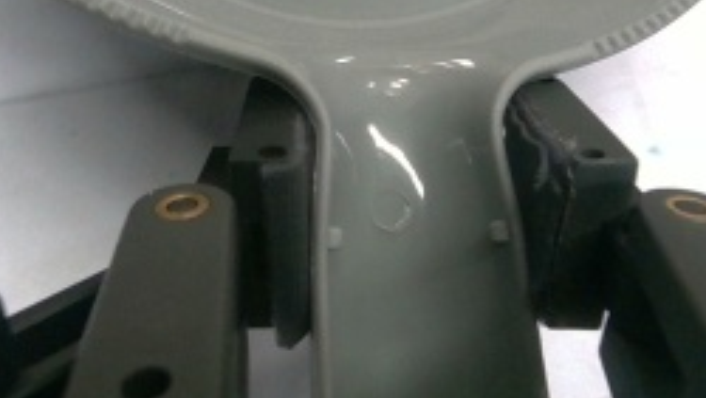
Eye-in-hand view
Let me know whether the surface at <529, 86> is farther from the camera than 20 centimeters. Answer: No.
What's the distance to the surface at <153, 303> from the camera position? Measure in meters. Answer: Roughly 0.064 meters.
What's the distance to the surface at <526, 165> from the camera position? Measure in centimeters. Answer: Roughly 9.4 centimeters.
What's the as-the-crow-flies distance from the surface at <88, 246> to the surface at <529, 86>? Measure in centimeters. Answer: Roughly 8.6 centimeters.
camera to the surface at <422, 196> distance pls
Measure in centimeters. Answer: Roughly 9.7 centimeters.
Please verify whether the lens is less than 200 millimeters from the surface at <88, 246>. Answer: Yes.
